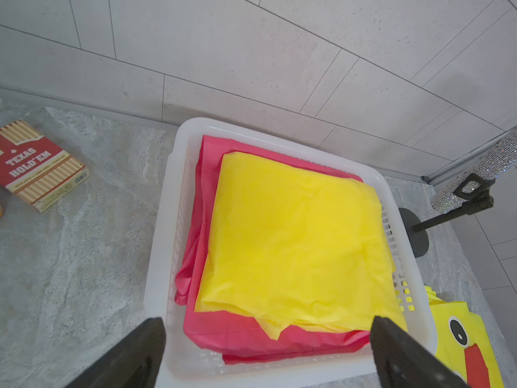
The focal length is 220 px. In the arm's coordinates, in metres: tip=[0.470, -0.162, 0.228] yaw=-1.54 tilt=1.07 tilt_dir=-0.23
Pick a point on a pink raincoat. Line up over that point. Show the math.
Pink raincoat: at (235, 337)
Going straight down, the gripper lands at: (206, 331)
Offset right in the image ≈ 0.027 m
Offset up in the image ≈ -0.005 m
Image right, in the arm's axes = (cos(yaw), sin(yaw)) = (cos(-1.54), sin(-1.54)) = (0.031, -1.000)
Image up, in the arm's axes = (-sin(yaw), cos(yaw)) = (1.000, 0.031)
Move = offset right · image right + offset up · image up = 0.027 · (0.031, -1.000) + (-0.005) · (1.000, 0.031) = (-0.004, -0.027) m
New position = tip + move = (0.470, -0.162) + (-0.004, -0.027) = (0.466, -0.189) m
Distance to move = √((-0.004)² + (-0.027)²) = 0.027 m
Lined up already (within 0.02 m)? 0.027 ≥ 0.02, so no
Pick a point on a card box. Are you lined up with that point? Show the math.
Card box: at (24, 165)
Going straight down, the gripper lands at: (206, 331)
Offset right in the image ≈ -0.210 m
Offset up in the image ≈ 0.150 m
Image right, in the arm's axes = (cos(yaw), sin(yaw)) = (cos(-1.54), sin(-1.54)) = (0.031, -1.000)
Image up, in the arm's axes = (-sin(yaw), cos(yaw)) = (1.000, 0.031)
Move = offset right · image right + offset up · image up = -0.210 · (0.031, -1.000) + 0.150 · (1.000, 0.031) = (0.143, 0.215) m
New position = tip + move = (0.470, -0.162) + (0.143, 0.215) = (0.613, 0.053) m
Distance to move = √(0.143² + 0.215²) = 0.258 m
Lined up (within 0.02 m)? 0.258 ≥ 0.02, so no
